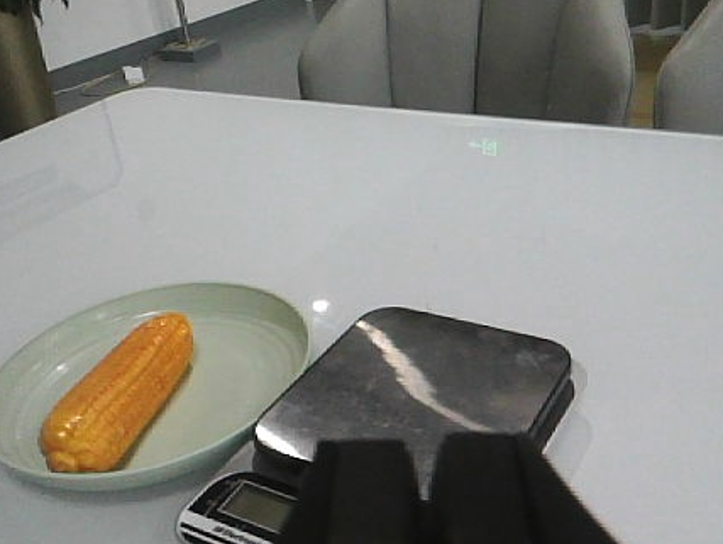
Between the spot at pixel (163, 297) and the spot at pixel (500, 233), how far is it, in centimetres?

27.3 centimetres.

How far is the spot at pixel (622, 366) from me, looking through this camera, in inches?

19.9 inches.

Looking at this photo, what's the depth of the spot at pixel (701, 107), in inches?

40.2 inches.

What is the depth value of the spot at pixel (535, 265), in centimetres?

63.0 centimetres.

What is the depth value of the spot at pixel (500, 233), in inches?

27.0 inches.

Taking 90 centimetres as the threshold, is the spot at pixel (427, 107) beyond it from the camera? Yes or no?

Yes.

